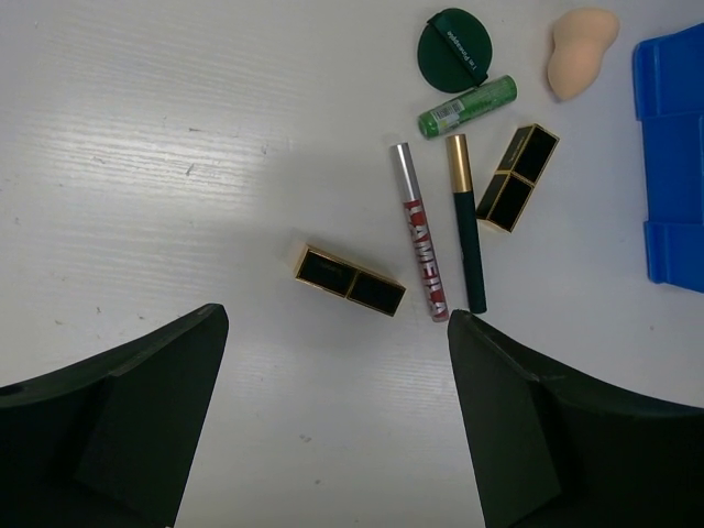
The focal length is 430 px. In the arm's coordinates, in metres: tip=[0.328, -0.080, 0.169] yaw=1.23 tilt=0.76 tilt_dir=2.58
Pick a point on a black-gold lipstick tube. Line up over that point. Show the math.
Black-gold lipstick tube: pixel (458, 154)
Spot straight below the gripper: (301, 262)
Gap right in the image: about 0.108 m
Gap up in the image: about 0.073 m
Image right, in the arm's axes = (cos(yaw), sin(yaw)) = (cos(1.23), sin(1.23)) = (0.334, 0.942)
Image up, in the arm's axes = (-sin(yaw), cos(yaw)) = (-0.942, 0.334)
Move = gap right * image right + gap up * image up = 0.108 * (0.334, 0.942) + 0.073 * (-0.942, 0.334) = (-0.033, 0.126) m
New position = tip + move = (0.328, -0.080) + (-0.033, 0.126) = (0.295, 0.046) m
Distance to move = sqrt((-0.033)^2 + 0.126^2) = 0.130 m
Lined up to begin with (within 0.02 m)? 0.130 >= 0.02, so no
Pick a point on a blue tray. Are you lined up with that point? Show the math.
Blue tray: pixel (668, 63)
Spot straight below the gripper: (301, 262)
Gap right in the image: about 0.249 m
Gap up in the image: about 0.136 m
Image right, in the arm's axes = (cos(yaw), sin(yaw)) = (cos(1.23), sin(1.23)) = (0.334, 0.942)
Image up, in the arm's axes = (-sin(yaw), cos(yaw)) = (-0.942, 0.334)
Move = gap right * image right + gap up * image up = 0.249 * (0.334, 0.942) + 0.136 * (-0.942, 0.334) = (-0.045, 0.280) m
New position = tip + move = (0.328, -0.080) + (-0.045, 0.280) = (0.283, 0.200) m
Distance to move = sqrt((-0.045)^2 + 0.280^2) = 0.284 m
Lined up (within 0.02 m)? 0.284 >= 0.02, so no
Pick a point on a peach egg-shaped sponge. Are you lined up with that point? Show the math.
Peach egg-shaped sponge: pixel (587, 30)
Spot straight below the gripper: (301, 262)
Gap right in the image: about 0.183 m
Gap up in the image: about 0.152 m
Image right, in the arm's axes = (cos(yaw), sin(yaw)) = (cos(1.23), sin(1.23)) = (0.334, 0.942)
Image up, in the arm's axes = (-sin(yaw), cos(yaw)) = (-0.942, 0.334)
Move = gap right * image right + gap up * image up = 0.183 * (0.334, 0.942) + 0.152 * (-0.942, 0.334) = (-0.082, 0.223) m
New position = tip + move = (0.328, -0.080) + (-0.082, 0.223) = (0.246, 0.143) m
Distance to move = sqrt((-0.082)^2 + 0.223^2) = 0.238 m
Lined up (within 0.02 m)? 0.238 >= 0.02, so no
